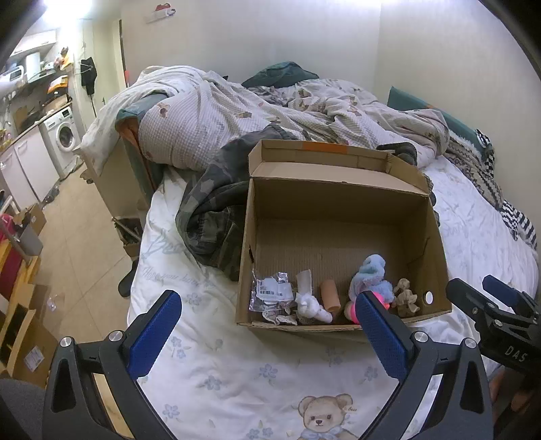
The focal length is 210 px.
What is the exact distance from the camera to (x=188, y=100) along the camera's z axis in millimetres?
472

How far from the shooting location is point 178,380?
8.08 inches

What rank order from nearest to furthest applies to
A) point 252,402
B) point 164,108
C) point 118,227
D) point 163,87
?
1. point 252,402
2. point 164,108
3. point 163,87
4. point 118,227

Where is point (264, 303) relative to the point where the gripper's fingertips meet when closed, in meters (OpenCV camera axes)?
(-0.005, 0.065, 0.144)

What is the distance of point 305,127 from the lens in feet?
1.898

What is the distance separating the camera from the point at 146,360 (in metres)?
0.063

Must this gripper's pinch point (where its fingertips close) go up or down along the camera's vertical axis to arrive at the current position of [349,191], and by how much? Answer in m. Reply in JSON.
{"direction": "up", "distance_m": 0.090}

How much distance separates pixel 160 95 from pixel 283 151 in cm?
44.7

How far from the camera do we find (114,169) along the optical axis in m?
0.630

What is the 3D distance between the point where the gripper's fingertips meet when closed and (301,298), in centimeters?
14.8

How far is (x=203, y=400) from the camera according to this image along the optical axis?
19.2cm

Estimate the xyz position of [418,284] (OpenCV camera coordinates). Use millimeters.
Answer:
(250, 90, 274)

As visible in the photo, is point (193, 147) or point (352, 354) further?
point (193, 147)

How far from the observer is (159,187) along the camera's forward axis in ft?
1.647

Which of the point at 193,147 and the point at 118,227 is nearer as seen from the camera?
the point at 193,147

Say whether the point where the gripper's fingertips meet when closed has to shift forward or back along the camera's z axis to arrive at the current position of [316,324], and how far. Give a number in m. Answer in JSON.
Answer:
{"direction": "forward", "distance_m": 0.134}

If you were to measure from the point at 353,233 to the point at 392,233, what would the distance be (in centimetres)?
8.6

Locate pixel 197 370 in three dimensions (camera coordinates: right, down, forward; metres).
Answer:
(-0.094, 0.186, 0.220)

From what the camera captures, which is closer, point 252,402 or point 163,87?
point 252,402

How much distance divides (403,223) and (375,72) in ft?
6.132

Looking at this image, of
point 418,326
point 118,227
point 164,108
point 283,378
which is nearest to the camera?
point 283,378

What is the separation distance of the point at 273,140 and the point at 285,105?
2.522ft

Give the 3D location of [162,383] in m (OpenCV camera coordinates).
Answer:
(-0.144, 0.206, 0.197)

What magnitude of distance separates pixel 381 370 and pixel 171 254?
1.301ft

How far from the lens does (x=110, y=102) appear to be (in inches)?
19.73

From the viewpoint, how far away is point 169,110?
41.2 centimetres

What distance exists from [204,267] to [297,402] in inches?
9.90
